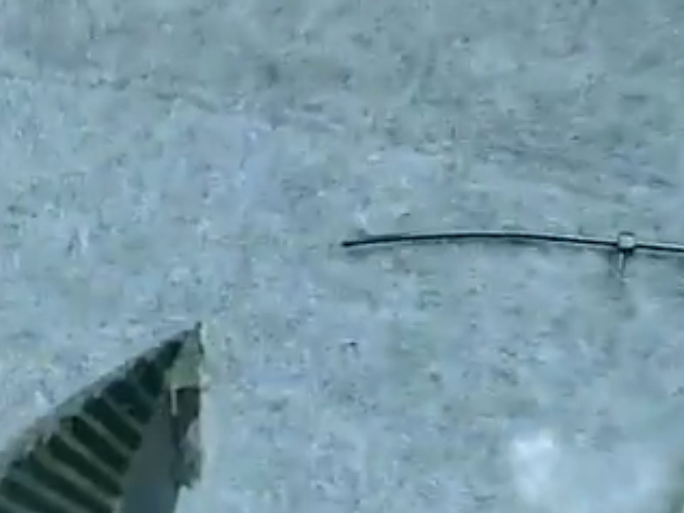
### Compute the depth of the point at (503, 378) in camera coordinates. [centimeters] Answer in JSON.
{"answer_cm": 26.6}

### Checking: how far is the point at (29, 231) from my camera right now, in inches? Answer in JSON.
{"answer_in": 12.1}

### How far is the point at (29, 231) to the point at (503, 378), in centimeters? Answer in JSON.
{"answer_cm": 15.4}

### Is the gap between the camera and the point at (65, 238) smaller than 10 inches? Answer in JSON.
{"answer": false}

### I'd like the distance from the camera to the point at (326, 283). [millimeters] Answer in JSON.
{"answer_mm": 281}

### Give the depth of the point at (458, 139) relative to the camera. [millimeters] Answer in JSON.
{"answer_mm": 278}

